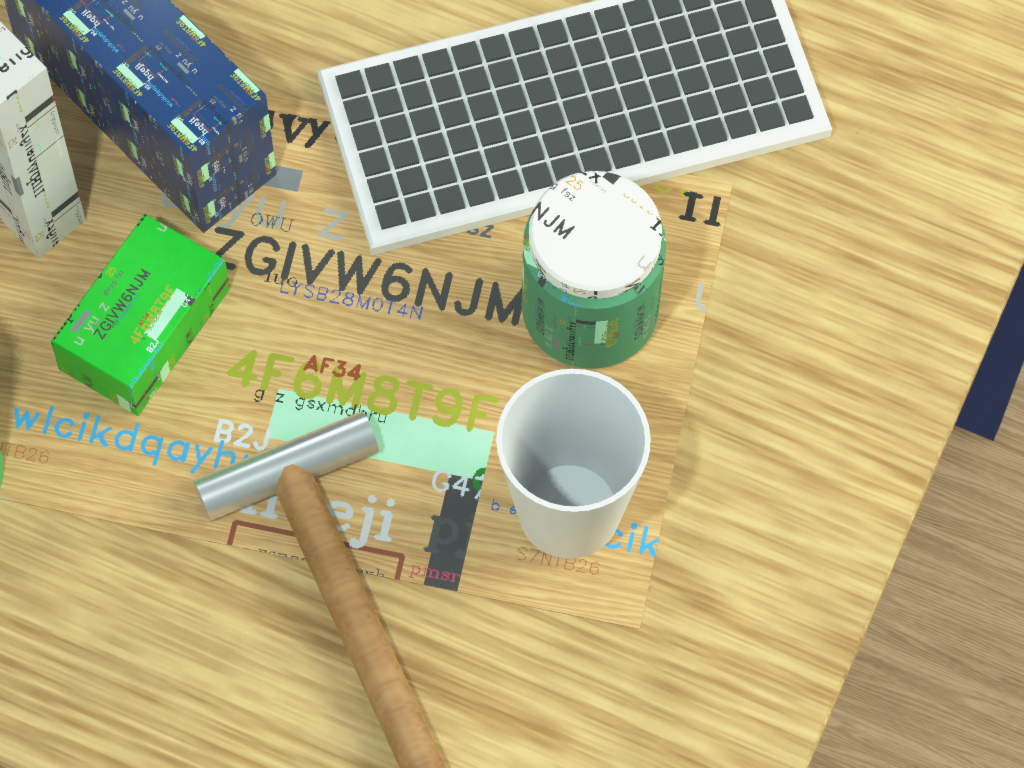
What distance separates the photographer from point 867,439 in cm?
203.2

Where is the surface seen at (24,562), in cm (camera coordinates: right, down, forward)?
(-29.2, 10.7, 199.7)

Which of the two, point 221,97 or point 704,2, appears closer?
point 221,97

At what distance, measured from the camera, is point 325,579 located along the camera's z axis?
196.8 centimetres

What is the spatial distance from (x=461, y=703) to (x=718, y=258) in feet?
1.085

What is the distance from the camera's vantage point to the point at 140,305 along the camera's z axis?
6.607 feet

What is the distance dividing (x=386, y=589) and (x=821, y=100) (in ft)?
1.384

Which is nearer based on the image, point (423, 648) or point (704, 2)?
point (423, 648)

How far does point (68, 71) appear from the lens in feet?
6.807

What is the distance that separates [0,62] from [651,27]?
442 mm

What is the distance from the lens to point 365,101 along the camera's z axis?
2100mm

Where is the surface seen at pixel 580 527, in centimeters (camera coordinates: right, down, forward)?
(4.0, 8.3, 192.6)

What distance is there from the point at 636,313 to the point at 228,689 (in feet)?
1.079

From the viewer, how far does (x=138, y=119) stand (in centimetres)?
201.9

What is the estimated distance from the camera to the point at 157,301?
6.611 feet

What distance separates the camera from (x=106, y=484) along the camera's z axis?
201.6 centimetres
